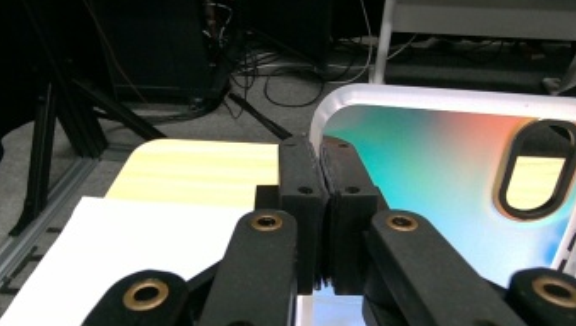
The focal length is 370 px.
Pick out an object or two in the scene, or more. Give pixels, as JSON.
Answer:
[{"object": "phone case", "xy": [456, 175]}]

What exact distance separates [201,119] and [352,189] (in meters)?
1.368

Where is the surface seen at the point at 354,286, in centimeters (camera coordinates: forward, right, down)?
(8.8, 1.6, 3.0)

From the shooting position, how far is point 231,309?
0.054m

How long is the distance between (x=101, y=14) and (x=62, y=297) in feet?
4.026

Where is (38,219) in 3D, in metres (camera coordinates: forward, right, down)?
(1.044, -0.713, 0.163)

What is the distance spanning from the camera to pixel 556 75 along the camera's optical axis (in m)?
1.605

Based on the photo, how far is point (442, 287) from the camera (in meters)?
0.058

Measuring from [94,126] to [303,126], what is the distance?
714mm

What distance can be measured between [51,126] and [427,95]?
1.204 m

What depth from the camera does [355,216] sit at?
83 millimetres

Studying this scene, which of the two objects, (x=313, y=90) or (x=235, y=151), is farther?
(x=313, y=90)

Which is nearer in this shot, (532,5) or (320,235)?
(320,235)

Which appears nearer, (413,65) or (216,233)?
(216,233)

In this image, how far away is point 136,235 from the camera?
0.777 ft

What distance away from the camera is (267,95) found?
1532mm

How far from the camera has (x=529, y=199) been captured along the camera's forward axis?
26.9 centimetres

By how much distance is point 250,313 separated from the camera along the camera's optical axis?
53mm
